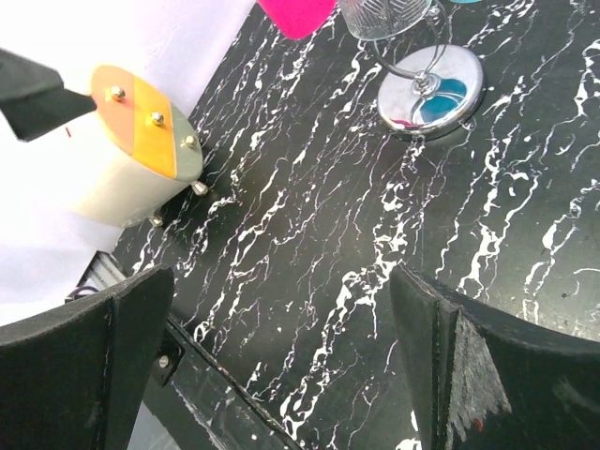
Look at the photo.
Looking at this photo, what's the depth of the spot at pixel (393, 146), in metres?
0.517 m
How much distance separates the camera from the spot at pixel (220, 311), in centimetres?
58.2 cm
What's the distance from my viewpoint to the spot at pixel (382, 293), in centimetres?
45.0 cm
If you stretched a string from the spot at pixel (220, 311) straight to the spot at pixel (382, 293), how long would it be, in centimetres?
26.7 cm
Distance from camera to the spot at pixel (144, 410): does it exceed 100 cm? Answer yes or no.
no
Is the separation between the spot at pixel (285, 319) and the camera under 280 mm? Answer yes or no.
no
